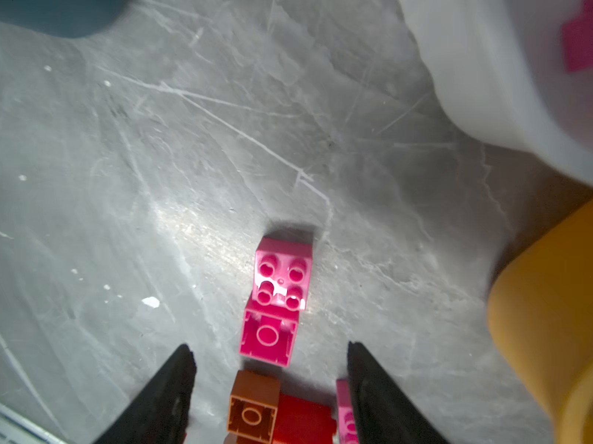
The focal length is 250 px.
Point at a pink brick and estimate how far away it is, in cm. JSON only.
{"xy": [269, 329], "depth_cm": 15.4}
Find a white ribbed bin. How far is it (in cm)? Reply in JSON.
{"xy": [512, 97], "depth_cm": 6.6}
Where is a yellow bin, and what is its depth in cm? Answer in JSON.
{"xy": [549, 292], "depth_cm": 10.4}
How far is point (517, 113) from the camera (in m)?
0.067
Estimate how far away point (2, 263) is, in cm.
19.8
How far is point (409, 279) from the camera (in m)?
0.149
